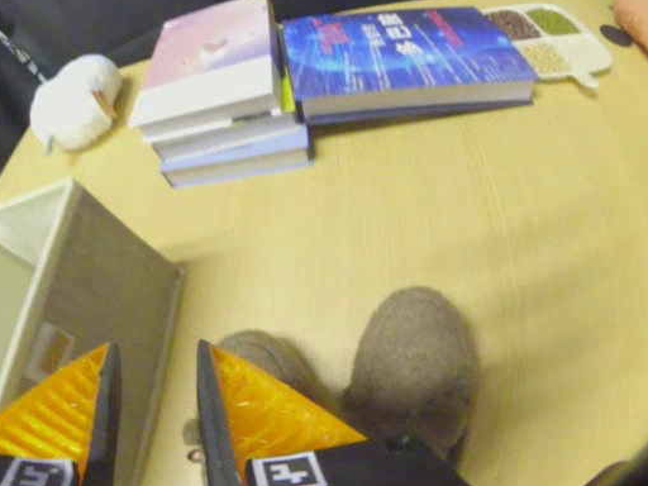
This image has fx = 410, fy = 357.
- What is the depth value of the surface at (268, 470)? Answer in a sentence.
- The estimated depth of the surface at (268, 470) from the camera is 7.3 cm.
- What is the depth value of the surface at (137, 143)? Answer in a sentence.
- The estimated depth of the surface at (137, 143) from the camera is 48.8 cm.
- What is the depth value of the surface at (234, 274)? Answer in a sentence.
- The estimated depth of the surface at (234, 274) from the camera is 36.4 cm.
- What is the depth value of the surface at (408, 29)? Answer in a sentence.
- The estimated depth of the surface at (408, 29) from the camera is 41.7 cm.
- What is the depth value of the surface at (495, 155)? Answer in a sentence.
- The estimated depth of the surface at (495, 155) from the camera is 36.6 cm.
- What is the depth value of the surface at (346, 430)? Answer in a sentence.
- The estimated depth of the surface at (346, 430) from the camera is 9.7 cm.
